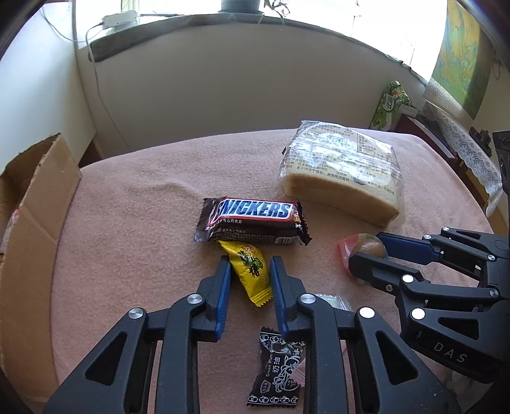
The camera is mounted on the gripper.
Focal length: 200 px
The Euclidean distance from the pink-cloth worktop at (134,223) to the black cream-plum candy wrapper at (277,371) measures 6 inches.
